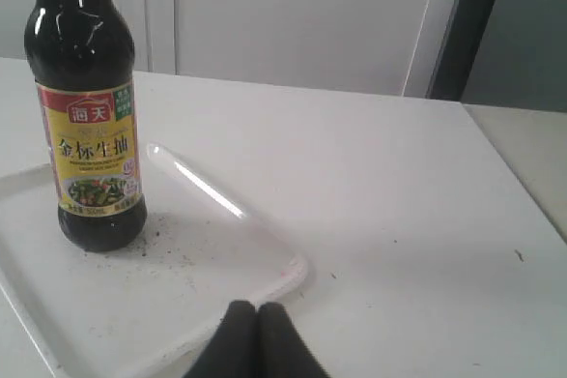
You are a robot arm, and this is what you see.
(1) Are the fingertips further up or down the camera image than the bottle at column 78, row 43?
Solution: down
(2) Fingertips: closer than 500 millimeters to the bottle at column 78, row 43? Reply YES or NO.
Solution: YES
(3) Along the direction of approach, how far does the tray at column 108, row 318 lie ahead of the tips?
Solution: 7.0 inches
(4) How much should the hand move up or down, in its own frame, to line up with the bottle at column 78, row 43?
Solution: 2.6 inches up
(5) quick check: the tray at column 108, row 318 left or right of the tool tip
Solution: left
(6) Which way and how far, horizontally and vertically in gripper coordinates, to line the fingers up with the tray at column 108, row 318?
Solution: 3.9 inches left; 4.3 inches down
